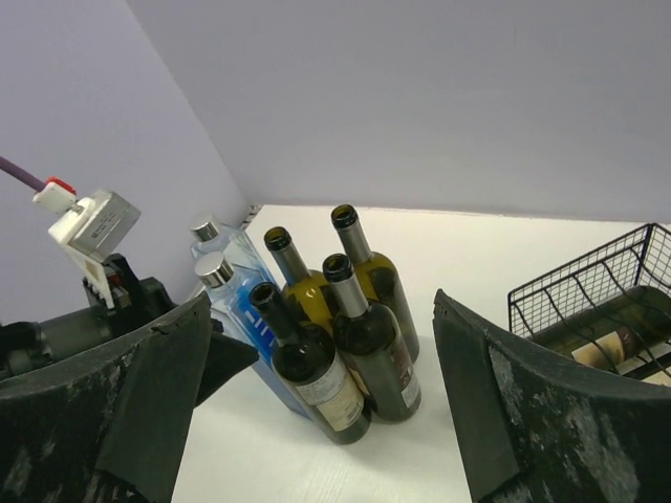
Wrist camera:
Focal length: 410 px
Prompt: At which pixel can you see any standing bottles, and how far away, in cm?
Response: <346, 357>, 46.3 centimeters

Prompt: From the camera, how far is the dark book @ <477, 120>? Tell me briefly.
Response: The camera can't see the dark book from here.

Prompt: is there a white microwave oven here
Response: no

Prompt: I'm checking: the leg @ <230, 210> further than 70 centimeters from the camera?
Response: This photo doesn't show any leg.

